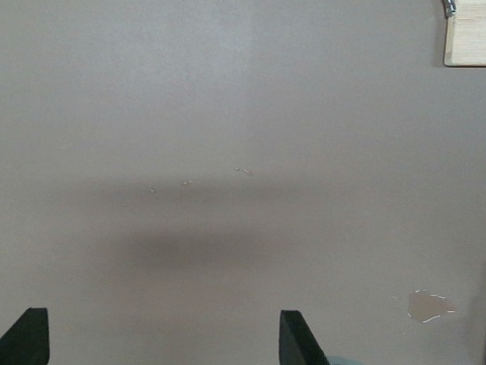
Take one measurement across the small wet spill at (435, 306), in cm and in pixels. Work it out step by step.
True span ≈ 6.6 cm
Endpoints: (409, 306), (455, 306)
Span in pixels = 455 - 409 = 46 px
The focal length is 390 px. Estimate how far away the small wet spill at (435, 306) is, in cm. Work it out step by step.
Depth = focal length · true span / span in pixels = 390 · 6.6 / 46 = 56.0 cm
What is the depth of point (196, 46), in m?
0.51
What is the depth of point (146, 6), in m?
0.50
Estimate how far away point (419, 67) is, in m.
0.51
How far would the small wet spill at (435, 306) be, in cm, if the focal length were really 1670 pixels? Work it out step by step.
Depth = focal length · true span / span in pixels = 1670 · 6.6 / 46 = 239.6 cm
